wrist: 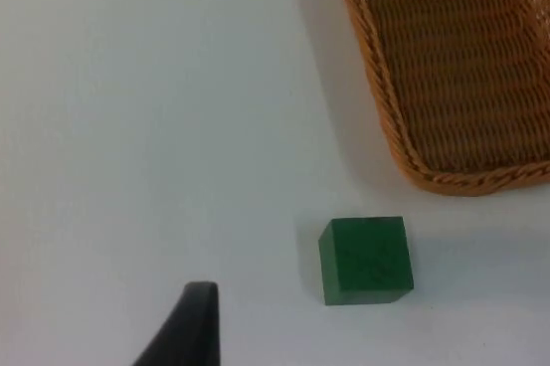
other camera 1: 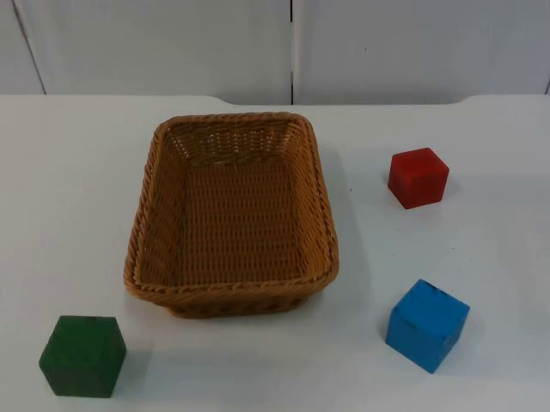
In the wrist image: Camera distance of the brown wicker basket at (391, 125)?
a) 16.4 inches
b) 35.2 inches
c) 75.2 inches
a
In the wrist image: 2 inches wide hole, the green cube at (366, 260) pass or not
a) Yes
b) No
b
